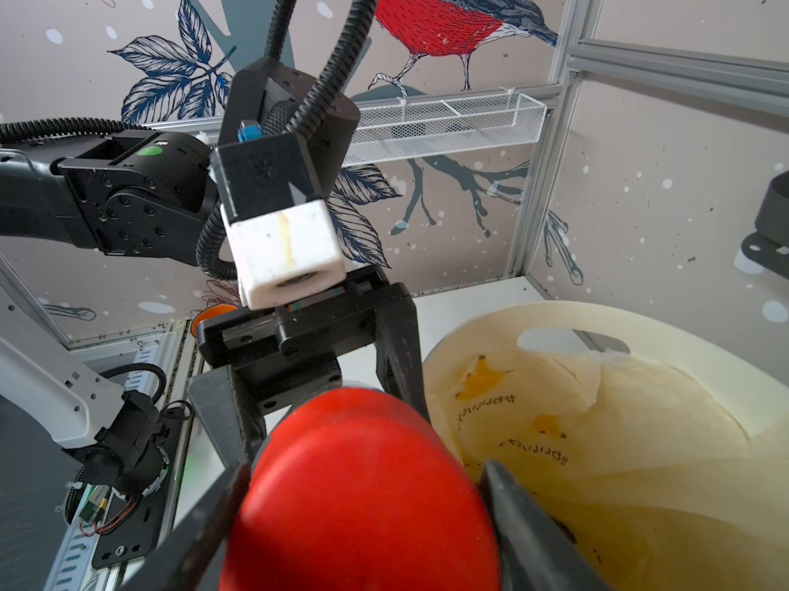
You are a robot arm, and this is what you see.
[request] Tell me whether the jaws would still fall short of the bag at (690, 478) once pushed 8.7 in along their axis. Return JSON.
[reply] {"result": false}
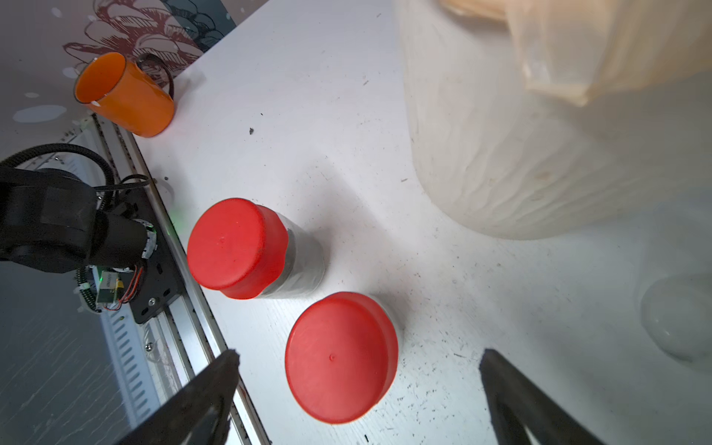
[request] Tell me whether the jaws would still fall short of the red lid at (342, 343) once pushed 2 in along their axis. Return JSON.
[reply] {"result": false}
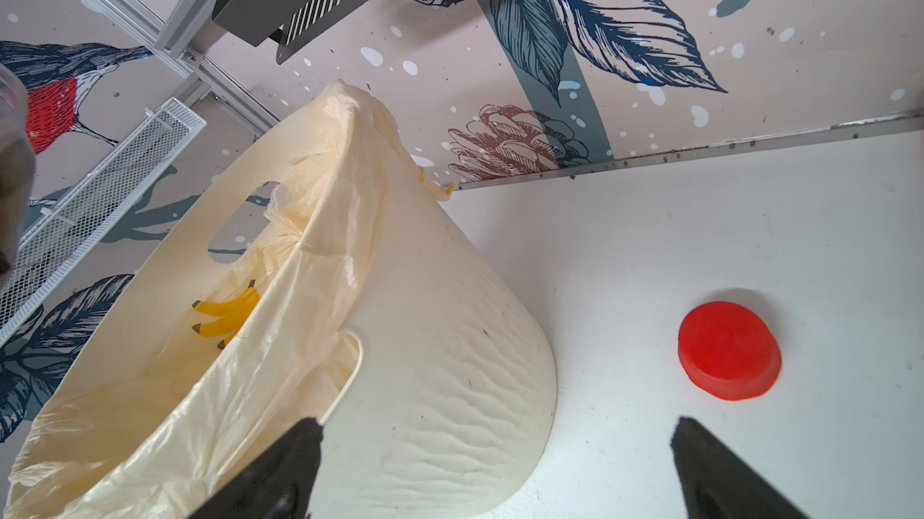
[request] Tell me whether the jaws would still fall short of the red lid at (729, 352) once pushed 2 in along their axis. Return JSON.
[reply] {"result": true}
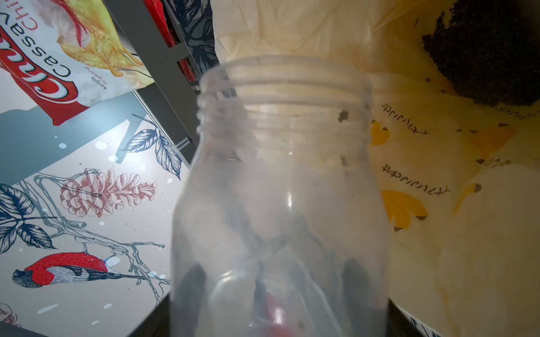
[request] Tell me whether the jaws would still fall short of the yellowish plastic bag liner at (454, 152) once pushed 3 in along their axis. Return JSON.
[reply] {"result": true}
